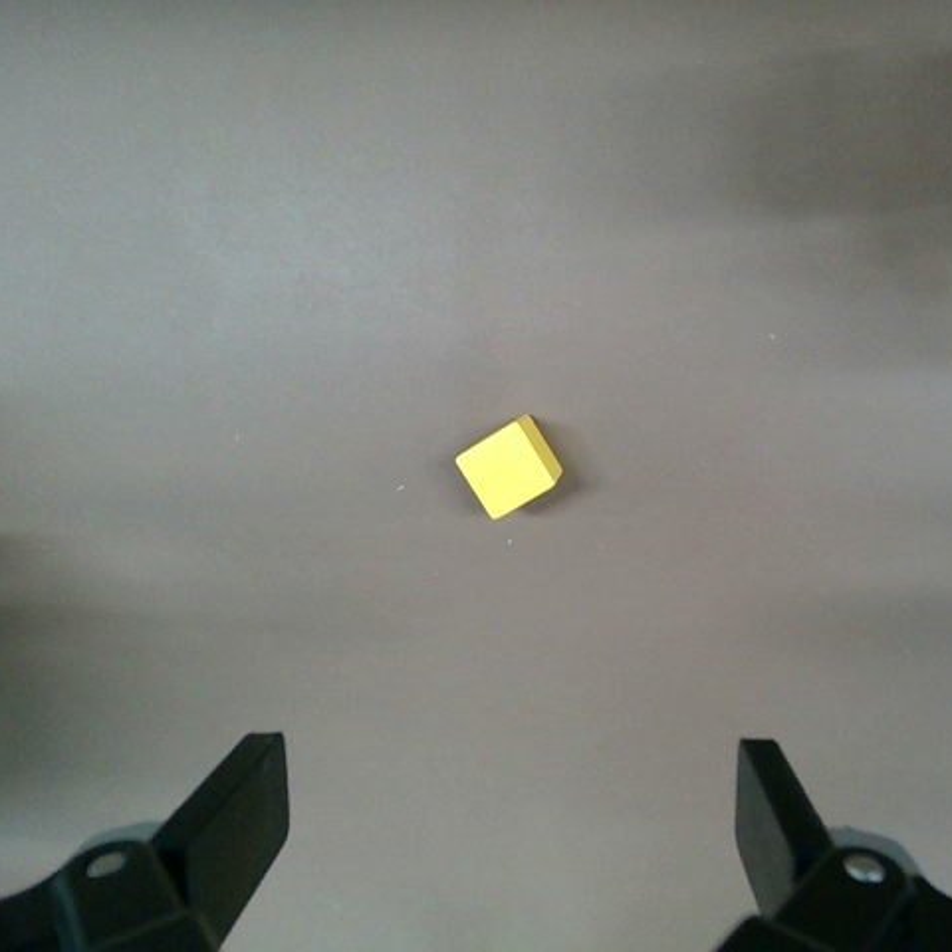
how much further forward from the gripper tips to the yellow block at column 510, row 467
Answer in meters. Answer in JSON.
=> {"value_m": 0.339}
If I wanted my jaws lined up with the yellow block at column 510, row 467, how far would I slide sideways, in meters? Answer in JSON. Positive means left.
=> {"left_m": 0.024}
